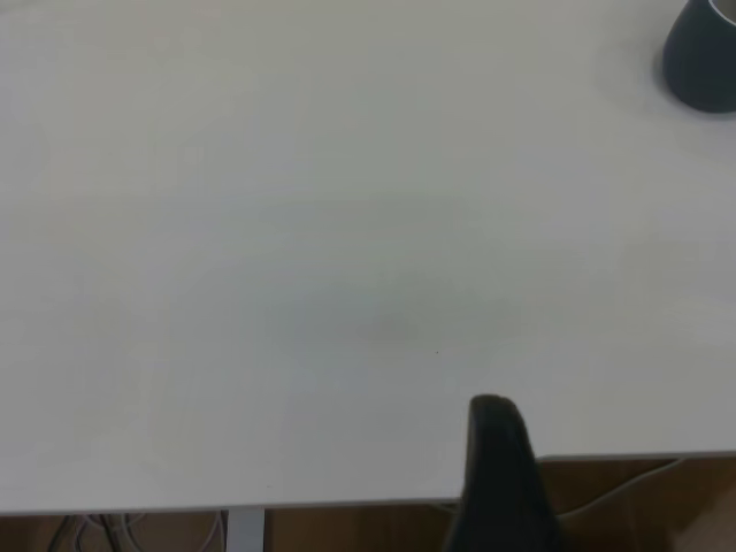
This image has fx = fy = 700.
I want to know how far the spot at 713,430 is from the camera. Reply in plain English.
The spot at 713,430 has a depth from the camera of 466 millimeters.
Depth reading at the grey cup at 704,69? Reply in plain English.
The distance between the camera and the grey cup at 704,69 comes out to 535 millimeters.
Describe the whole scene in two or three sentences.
The camera looks down at a plain white table that fills most of the frame. A dark, cup-like object is cut off at the top right, and a blurry dark finger-like part, probably the gripper's, pokes in from the bottom. Below the table's front edge there's a brown floor with some cables on it.
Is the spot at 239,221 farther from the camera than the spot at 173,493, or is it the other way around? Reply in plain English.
Of the spot at 239,221 and the spot at 173,493, the more distant from the viewpoint is the spot at 239,221.
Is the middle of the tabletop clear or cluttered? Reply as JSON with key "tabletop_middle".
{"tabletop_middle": "clear"}
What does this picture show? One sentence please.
A view down onto a mostly bare white tabletop, with a dark rounded object at the top right corner and a dark finger-like shape at the bottom edge.
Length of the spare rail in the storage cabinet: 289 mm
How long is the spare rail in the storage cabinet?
289 mm
